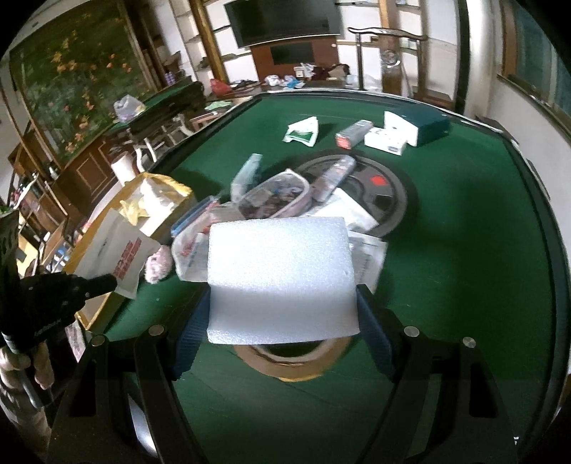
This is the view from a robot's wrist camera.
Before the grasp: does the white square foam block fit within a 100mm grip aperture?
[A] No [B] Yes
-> B
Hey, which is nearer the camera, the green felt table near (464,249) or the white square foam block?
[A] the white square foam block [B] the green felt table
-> A
